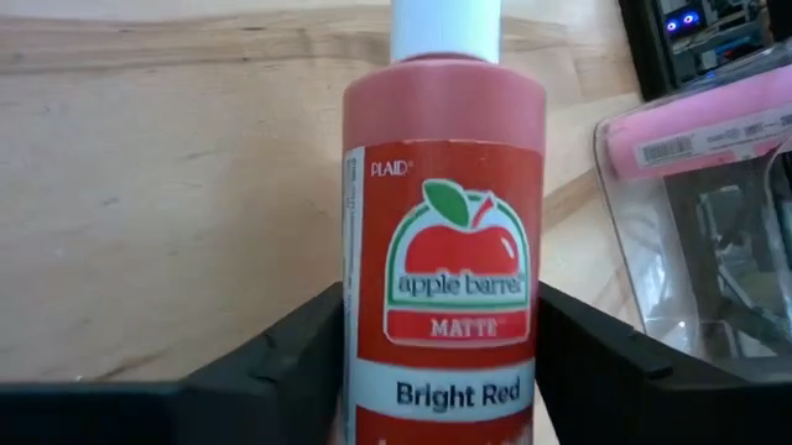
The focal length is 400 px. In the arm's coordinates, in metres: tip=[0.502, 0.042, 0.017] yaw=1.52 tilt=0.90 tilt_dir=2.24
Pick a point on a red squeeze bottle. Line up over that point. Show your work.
Red squeeze bottle: pixel (447, 247)
Where the gripper would land: (360, 297)
Offset right in the picture ≈ -0.027 m, ignoring height (the point only appears right of the landing spot because of the viewpoint)
Offset up in the picture ≈ 0.008 m
Picture right, in the arm's axes = (cos(yaw), sin(yaw)) = (cos(1.52), sin(1.52)) = (0.051, 0.999)
Picture up, in the arm's axes = (-sin(yaw), cos(yaw)) = (-0.999, 0.051)
Move = offset right · picture right + offset up · picture up = -0.027 · (0.051, 0.999) + 0.008 · (-0.999, 0.051) = (-0.009, -0.027) m
New position = tip + move = (0.502, 0.042) + (-0.009, -0.027) = (0.493, 0.015) m
Length of the move = √((-0.009)² + (-0.027)²) = 0.028 m
Lined up to begin with (within 0.02 m)? 0.028 ≥ 0.02, so no
